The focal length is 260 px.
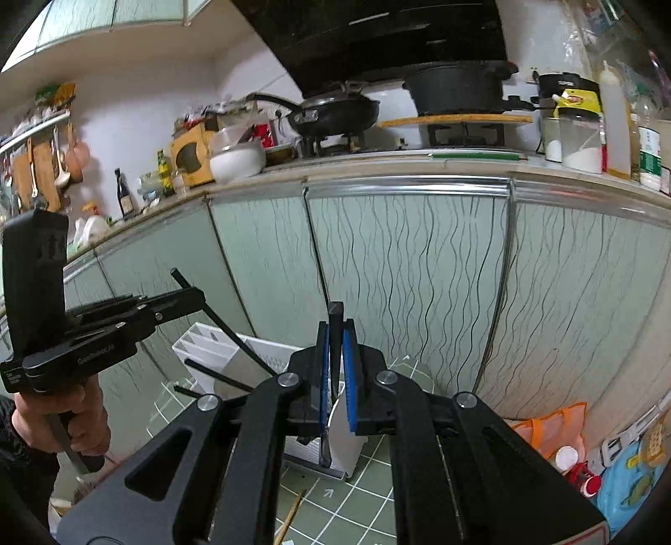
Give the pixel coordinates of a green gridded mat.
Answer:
[364,495]

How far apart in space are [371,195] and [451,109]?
1.077 feet

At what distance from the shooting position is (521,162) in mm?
349

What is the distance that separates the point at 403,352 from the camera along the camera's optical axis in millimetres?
665

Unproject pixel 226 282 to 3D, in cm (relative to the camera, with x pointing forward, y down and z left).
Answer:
(95.2, 5.8, 41.7)

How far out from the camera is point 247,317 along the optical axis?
106.4 centimetres

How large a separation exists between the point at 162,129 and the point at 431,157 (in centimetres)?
137.2

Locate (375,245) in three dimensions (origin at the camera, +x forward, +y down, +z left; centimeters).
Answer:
(55.9, -5.0, -9.3)

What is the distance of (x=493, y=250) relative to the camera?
0.415 meters

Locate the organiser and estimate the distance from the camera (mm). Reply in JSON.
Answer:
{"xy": [201, 348], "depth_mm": 278}

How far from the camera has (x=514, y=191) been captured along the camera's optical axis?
33.9 centimetres

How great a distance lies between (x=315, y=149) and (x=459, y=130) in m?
0.513

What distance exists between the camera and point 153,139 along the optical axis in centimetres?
99.9

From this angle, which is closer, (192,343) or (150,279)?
(192,343)

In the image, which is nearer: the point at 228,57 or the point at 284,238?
the point at 284,238

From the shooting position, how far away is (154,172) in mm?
1043

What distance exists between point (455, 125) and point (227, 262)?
90.7cm

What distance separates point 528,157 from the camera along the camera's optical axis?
0.417 m

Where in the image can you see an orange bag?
(553, 432)

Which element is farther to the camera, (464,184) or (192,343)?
(464,184)
